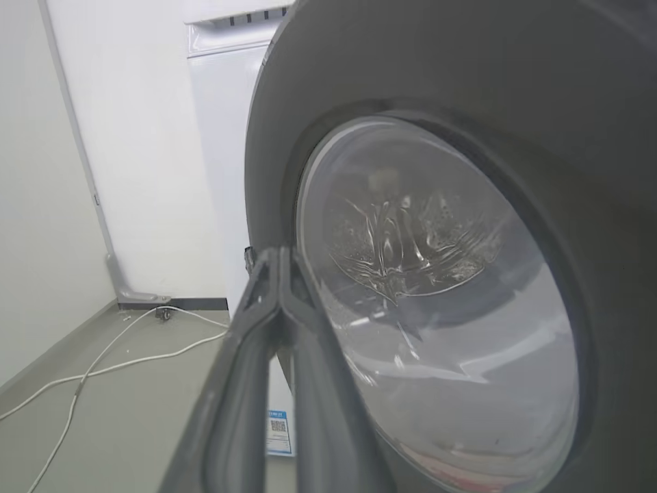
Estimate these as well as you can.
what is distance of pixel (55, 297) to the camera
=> About 95.1 cm.
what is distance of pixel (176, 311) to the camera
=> About 126.2 cm.
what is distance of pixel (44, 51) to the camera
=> About 89.9 cm.
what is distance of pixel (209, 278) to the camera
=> About 120.8 cm.
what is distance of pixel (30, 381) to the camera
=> About 89.8 cm.
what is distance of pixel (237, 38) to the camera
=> About 39.3 cm.
